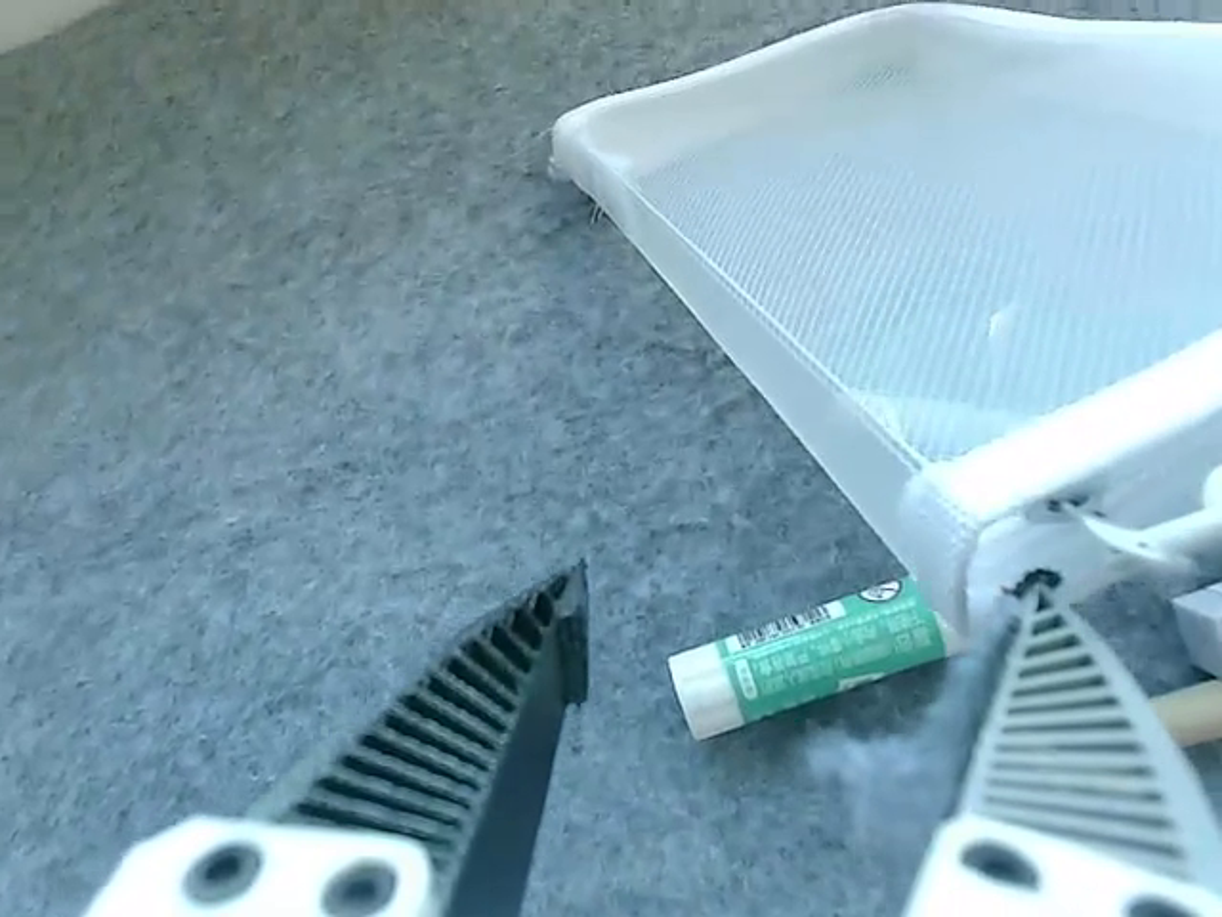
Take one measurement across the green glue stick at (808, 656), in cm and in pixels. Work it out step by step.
True size ~ 1.9 cm
Edge pixels: (795, 616), (823, 698)
Apparent size = sqrt((823 - 795)**2 + (698 - 616)**2) = 87 px
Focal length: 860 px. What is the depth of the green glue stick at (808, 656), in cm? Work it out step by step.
Distance = focal length * true size / apparent size = 860 * 1.9 / 87 = 18.8 cm
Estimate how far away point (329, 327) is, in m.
0.29
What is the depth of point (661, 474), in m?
0.24
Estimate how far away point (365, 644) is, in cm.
23.1
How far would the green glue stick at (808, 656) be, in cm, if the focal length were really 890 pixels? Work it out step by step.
Distance = focal length * true size / apparent size = 890 * 1.9 / 87 = 19.4 cm
